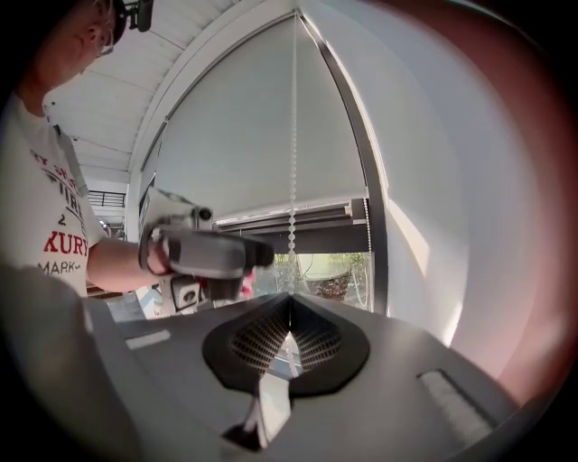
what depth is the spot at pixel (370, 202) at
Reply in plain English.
Along the camera's viewing axis, the spot at pixel (370, 202) is 287 mm out.
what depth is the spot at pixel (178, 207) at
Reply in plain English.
Along the camera's viewing axis, the spot at pixel (178, 207) is 135 mm out.
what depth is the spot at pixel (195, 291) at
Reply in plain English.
Along the camera's viewing axis, the spot at pixel (195, 291) is 134 mm out.
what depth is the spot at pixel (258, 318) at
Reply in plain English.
Along the camera's viewing axis, the spot at pixel (258, 318) is 68 mm out.
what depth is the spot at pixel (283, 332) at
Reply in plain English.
Along the camera's viewing axis, the spot at pixel (283, 332) is 92 mm out.
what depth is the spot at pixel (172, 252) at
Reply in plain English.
Along the camera's viewing axis, the spot at pixel (172, 252) is 81 mm out.
